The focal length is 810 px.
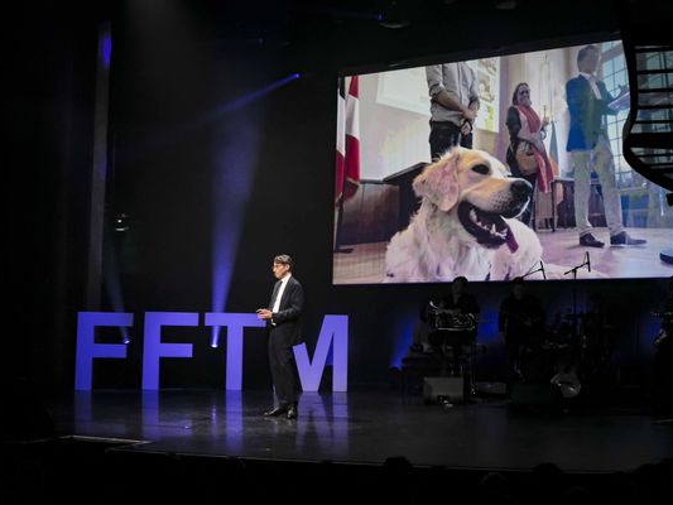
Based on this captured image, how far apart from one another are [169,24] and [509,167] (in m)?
5.71

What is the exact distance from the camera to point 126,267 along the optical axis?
41.1 ft

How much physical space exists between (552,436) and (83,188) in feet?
27.1

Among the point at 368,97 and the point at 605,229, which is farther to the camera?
the point at 368,97

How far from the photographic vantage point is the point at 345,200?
11.9 meters

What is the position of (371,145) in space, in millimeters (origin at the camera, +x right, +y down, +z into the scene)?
(517, -1559, 11781)

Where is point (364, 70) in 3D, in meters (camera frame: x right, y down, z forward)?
(0.41, -2.71, 12.00)

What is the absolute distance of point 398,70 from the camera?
461 inches

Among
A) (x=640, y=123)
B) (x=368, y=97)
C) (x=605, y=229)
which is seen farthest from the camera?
(x=368, y=97)

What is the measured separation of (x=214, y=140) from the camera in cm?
1270

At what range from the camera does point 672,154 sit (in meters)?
7.38

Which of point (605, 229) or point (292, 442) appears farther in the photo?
point (605, 229)

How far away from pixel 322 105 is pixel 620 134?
4589 millimetres

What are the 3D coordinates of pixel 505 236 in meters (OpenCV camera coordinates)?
(2.27, -0.21, 10.78)

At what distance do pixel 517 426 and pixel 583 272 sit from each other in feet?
12.1

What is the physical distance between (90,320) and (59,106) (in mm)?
3068

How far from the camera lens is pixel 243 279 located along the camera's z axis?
1252cm

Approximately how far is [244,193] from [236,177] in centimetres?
28

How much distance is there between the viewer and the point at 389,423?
7.29m

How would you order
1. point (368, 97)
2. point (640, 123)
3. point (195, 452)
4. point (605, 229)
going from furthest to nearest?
point (368, 97) → point (605, 229) → point (640, 123) → point (195, 452)

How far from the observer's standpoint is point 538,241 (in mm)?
10536

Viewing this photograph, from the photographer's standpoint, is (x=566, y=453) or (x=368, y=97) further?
(x=368, y=97)

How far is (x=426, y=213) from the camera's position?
11352mm
